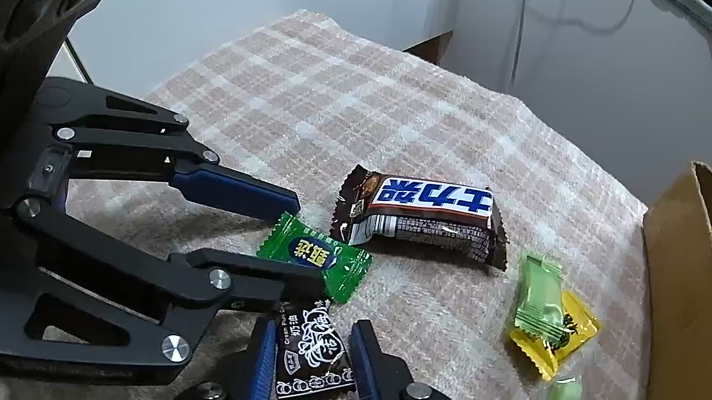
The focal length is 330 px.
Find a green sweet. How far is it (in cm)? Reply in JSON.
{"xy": [291, 242], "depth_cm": 14.3}
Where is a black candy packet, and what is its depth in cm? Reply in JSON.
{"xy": [314, 369], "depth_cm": 11.3}
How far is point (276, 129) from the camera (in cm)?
18.9
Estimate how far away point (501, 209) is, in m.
0.145
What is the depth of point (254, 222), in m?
0.156
